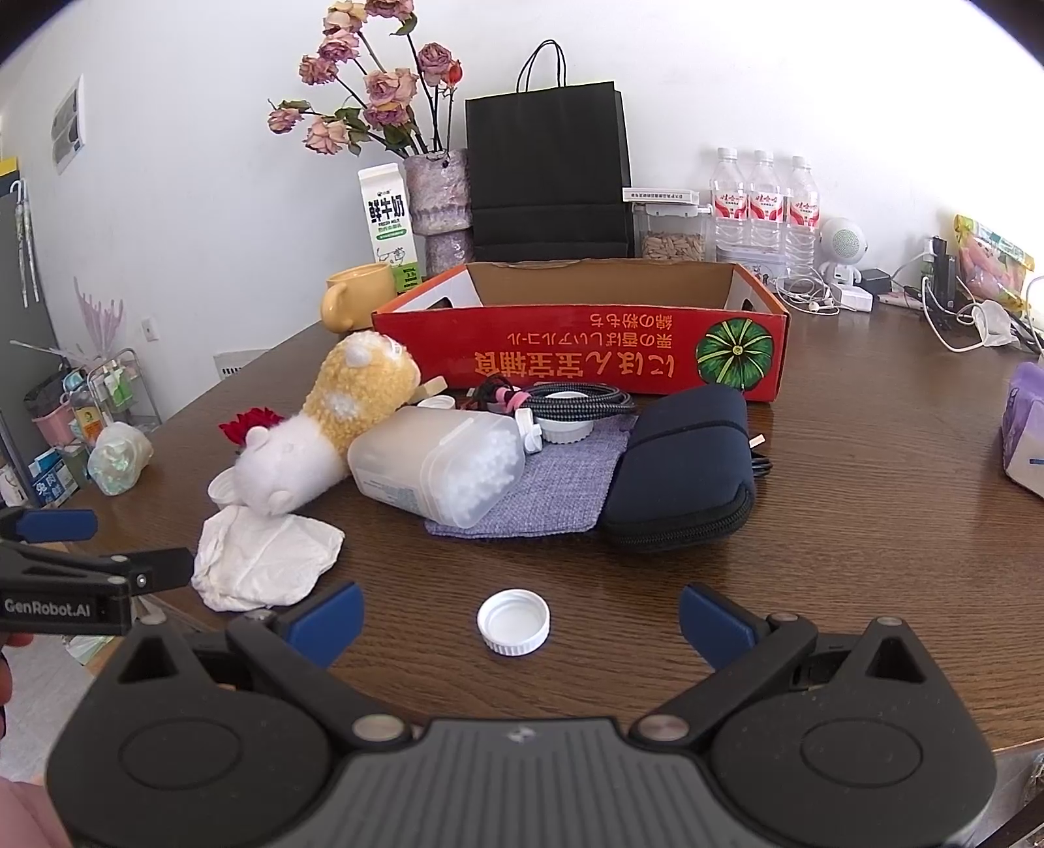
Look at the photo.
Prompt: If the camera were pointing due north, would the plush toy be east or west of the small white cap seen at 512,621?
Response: West.

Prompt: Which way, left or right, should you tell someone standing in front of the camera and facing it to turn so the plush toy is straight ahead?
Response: Right.

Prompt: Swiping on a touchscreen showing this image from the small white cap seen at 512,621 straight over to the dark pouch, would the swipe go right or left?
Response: Right.

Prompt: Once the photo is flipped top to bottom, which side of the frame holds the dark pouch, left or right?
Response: Right.

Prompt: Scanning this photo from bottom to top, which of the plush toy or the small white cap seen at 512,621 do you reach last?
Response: The plush toy.

